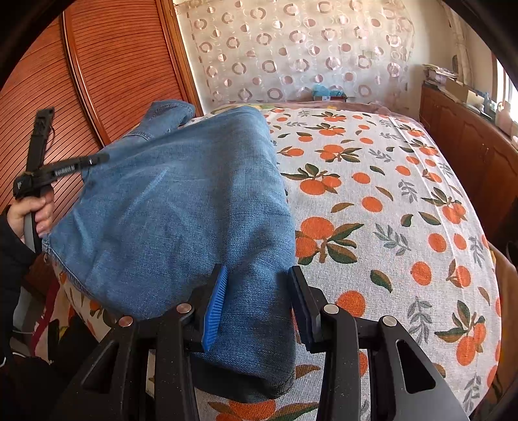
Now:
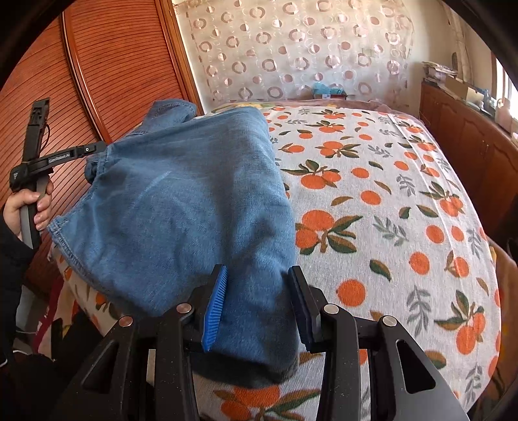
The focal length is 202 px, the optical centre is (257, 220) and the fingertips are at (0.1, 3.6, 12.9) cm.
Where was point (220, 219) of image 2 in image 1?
[218, 225]
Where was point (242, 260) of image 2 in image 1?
[240, 269]
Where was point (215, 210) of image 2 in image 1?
[212, 215]
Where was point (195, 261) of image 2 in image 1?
[190, 269]
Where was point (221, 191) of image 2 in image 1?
[220, 195]
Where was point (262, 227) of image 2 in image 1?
[261, 236]
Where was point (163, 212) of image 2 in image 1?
[159, 218]
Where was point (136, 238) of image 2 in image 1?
[130, 245]
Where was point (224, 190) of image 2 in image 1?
[222, 194]
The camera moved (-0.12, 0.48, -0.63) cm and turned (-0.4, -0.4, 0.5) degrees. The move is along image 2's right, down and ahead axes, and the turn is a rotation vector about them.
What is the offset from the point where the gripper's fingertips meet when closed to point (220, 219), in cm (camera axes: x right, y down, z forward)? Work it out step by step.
In image 1: (218, 225)
Lens distortion: small
Without the rotation = (218, 225) rotated by (0.4, 0.4, -0.5) degrees = (220, 224)
Parallax in y = 224 - 219 = 5 px, too small to triangulate
Depth by eye ~ 15.6 cm
Right of the camera = (x - centre x) * depth / focal length = (220 - 257) * 15.6 / 202 = -2.9 cm
Down from the camera = (y - centre y) * depth / focal length = (219 - 220) * 15.6 / 202 = -0.1 cm
Offset = (right, down, depth) - fingertips = (-2.9, -0.1, 15.6) - (0.1, 3.6, 12.9) = (-3.0, -3.7, 2.7) cm
Would the fingertips close on that exact spot? no
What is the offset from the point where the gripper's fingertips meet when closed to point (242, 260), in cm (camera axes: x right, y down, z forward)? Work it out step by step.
In image 1: (240, 269)
Lens distortion: small
Without the rotation = (240, 269) rotated by (0.4, 0.4, -0.5) degrees = (242, 268)
Parallax in y = 268 - 260 = 8 px, too small to triangulate
Depth by eye ~ 12.5 cm
Right of the camera = (x - centre x) * depth / focal length = (242 - 257) * 12.5 / 202 = -0.9 cm
Down from the camera = (y - centre y) * depth / focal length = (260 - 220) * 12.5 / 202 = 2.5 cm
Offset = (right, down, depth) - fingertips = (-0.9, 2.5, 12.5) - (0.1, 3.6, 12.9) = (-1.0, -1.1, -0.4) cm
Would the fingertips close on that exact spot? maybe
